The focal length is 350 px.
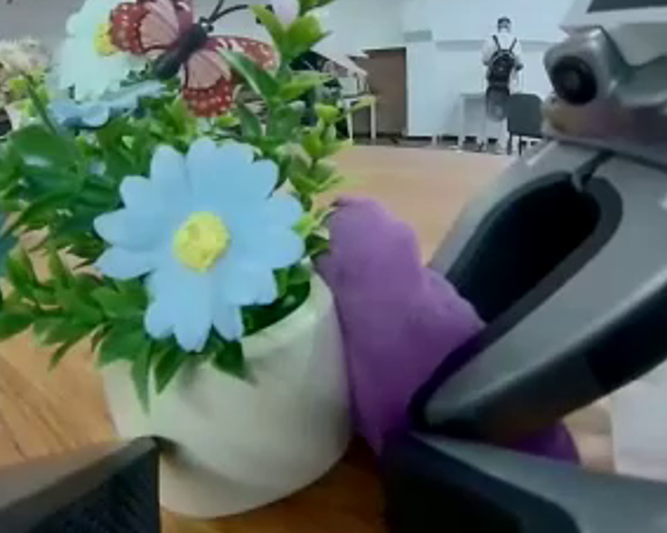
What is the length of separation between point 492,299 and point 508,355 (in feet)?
0.151

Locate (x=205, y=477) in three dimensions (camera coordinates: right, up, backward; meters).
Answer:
(-0.040, -0.071, -0.103)

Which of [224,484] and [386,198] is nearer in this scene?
[224,484]

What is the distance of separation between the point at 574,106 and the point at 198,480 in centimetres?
18.8

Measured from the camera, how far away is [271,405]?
0.315ft

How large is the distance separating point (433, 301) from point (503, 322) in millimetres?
21

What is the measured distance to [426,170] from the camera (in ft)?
1.908

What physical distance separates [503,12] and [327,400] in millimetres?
5239

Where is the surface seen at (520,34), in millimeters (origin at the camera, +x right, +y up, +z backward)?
(2411, 2796, -3784)

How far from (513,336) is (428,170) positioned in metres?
0.529

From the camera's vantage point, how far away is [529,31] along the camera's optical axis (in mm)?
3729

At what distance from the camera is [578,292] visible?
0.089 m

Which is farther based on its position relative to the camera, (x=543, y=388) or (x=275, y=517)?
(x=275, y=517)

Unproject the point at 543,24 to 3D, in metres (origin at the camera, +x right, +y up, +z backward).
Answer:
(2.678, 2.860, -3.629)

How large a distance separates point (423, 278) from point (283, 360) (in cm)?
4.9

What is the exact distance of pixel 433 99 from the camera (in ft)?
14.933

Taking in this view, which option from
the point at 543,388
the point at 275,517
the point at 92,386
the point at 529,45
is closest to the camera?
the point at 543,388

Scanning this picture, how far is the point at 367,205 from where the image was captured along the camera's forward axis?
11.9 centimetres

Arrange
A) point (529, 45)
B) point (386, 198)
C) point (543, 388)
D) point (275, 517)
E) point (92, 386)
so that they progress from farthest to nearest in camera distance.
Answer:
point (529, 45) → point (386, 198) → point (92, 386) → point (275, 517) → point (543, 388)

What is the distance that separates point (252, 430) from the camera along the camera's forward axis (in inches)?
3.76

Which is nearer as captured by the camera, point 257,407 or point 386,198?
point 257,407

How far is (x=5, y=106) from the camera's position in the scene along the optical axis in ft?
1.378

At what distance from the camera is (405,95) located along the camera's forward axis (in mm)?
4691
